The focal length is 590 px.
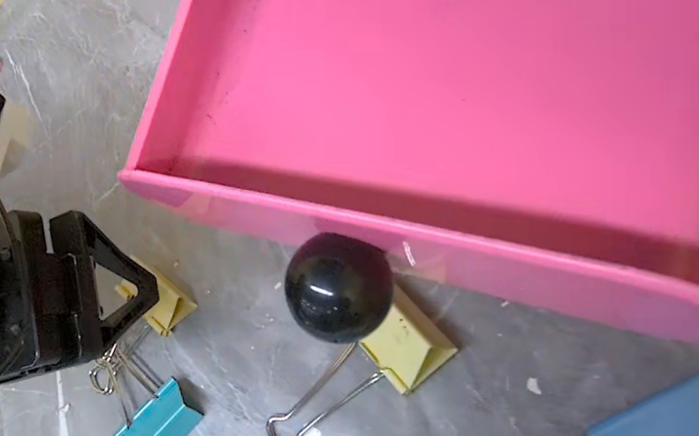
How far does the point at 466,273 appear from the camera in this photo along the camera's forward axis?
16.9cm

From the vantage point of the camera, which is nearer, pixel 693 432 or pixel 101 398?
pixel 693 432

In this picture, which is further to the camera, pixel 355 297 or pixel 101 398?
pixel 101 398

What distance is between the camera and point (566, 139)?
0.610 ft

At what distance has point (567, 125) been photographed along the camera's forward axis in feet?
0.61

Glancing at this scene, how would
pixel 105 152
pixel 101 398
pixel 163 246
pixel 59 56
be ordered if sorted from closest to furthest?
1. pixel 101 398
2. pixel 163 246
3. pixel 105 152
4. pixel 59 56

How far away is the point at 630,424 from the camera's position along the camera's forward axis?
0.846ft

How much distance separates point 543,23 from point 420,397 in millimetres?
168

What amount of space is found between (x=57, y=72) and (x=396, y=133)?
1.322 feet

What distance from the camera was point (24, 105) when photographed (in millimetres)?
485

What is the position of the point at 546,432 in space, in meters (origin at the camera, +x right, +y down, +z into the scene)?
(0.077, 0.085, 0.283)

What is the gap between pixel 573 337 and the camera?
0.975 ft

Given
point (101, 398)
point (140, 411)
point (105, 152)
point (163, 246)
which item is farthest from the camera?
point (105, 152)

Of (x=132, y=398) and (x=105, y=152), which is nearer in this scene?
(x=132, y=398)

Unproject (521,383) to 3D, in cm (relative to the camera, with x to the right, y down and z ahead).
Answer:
(7.0, 6.9, 29.4)

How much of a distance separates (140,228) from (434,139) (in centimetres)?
25.2

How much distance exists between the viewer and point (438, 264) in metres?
0.17

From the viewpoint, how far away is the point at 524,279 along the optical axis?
0.16 m

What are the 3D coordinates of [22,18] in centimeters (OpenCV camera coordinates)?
(-32.5, -19.0, 54.2)

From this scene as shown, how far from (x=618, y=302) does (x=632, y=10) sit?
0.257ft

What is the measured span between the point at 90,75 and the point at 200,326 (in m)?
0.25

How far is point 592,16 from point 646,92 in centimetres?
2.5

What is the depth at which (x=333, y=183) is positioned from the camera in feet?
0.67
